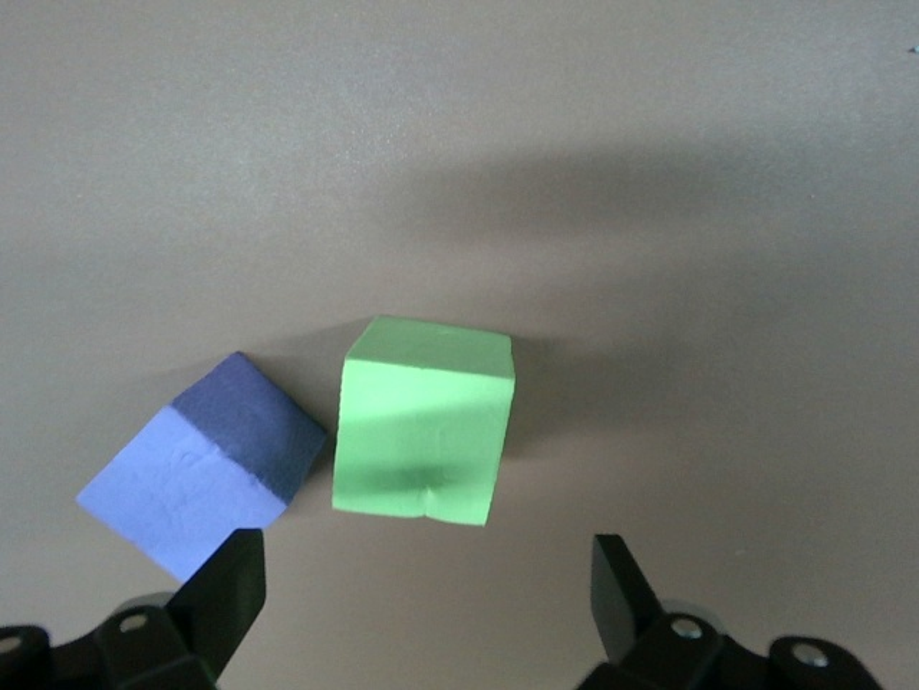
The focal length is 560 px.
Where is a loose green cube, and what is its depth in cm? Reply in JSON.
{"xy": [422, 420], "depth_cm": 19.7}
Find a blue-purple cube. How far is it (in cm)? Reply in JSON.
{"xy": [201, 466], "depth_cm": 20.6}
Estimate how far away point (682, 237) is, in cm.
23.4
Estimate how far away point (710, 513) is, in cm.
27.5
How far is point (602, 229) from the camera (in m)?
0.233
